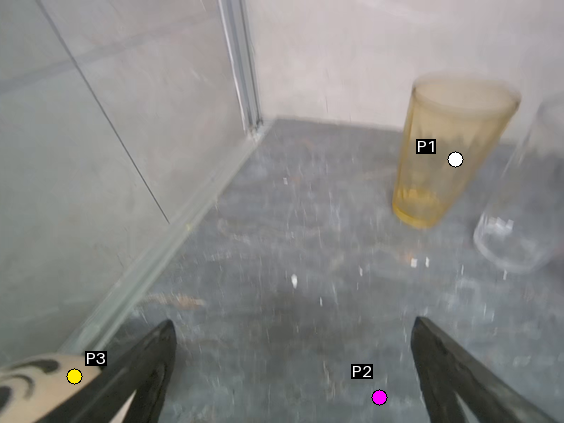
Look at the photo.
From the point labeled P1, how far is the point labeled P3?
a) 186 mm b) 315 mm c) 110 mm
b
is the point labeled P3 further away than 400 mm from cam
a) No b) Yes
a
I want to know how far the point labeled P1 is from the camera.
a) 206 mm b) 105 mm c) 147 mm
a
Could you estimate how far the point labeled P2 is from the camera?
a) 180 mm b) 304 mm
a
